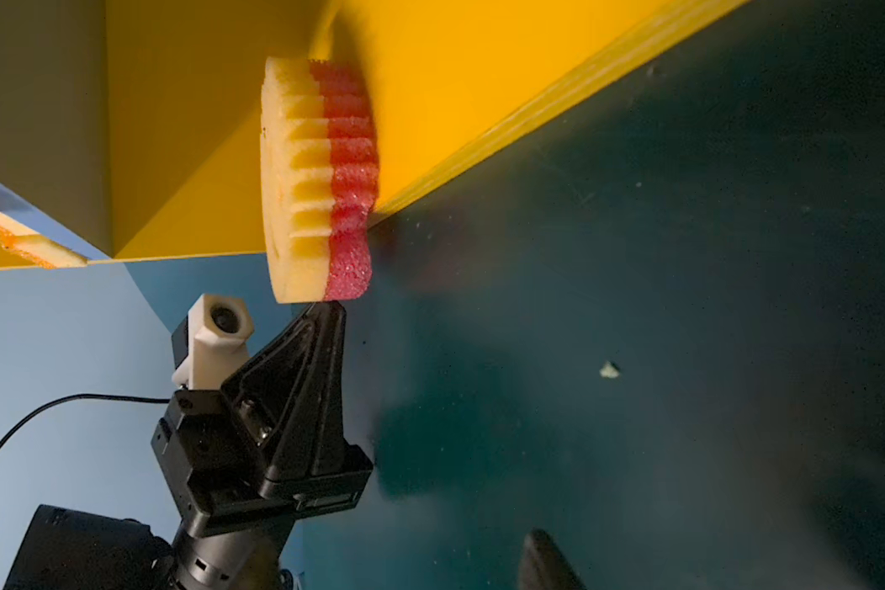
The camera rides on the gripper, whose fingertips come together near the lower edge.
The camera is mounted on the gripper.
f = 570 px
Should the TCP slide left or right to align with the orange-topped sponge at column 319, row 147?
left
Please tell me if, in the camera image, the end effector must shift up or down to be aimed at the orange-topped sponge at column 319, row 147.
up
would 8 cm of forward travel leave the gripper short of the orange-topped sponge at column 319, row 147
Yes
